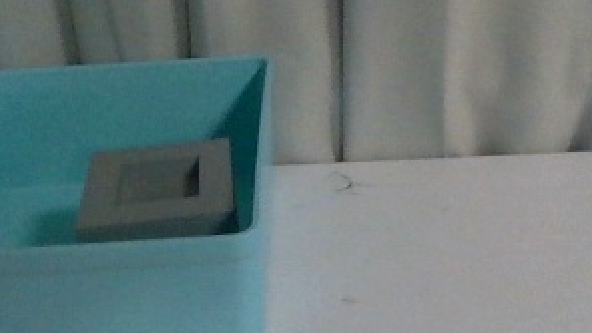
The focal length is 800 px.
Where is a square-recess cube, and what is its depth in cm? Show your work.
Location: (144, 192)
Opposite edges: (81, 197), (232, 185)
Apparent span = √((232 - 81)² + (197 - 185)²) = 151 px
Real span ≈ 8.9 cm
Depth = focal length × real span / apparent span = 800 × 8.9 / 151 = 47.2 cm
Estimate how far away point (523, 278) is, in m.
0.53
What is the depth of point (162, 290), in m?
0.41
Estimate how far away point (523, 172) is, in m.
0.64
